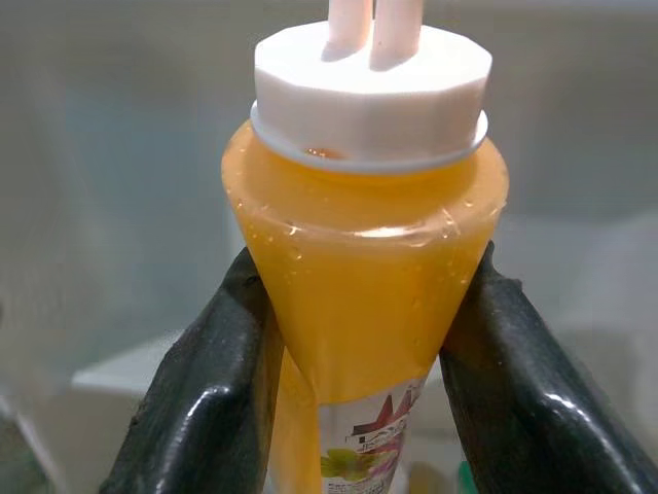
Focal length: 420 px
- the white cap at (370, 94) depth estimate: 5.3 centimetres
- the orange sauce bottle at (365, 277) observed depth: 5.7 centimetres
- depth reading for pixel (250, 140): 6.7 centimetres
- estimated 3D distance, the white cap at (370, 94) to the orange sauce bottle at (365, 277): 2.4 centimetres
- pixel (350, 66) distance from lens: 5.7 centimetres
- pixel (250, 140) distance from pixel (12, 351): 21.6 centimetres
- lens-to-pixel (370, 406) distance: 8.3 centimetres
- pixel (12, 351) range from camera: 20.8 centimetres
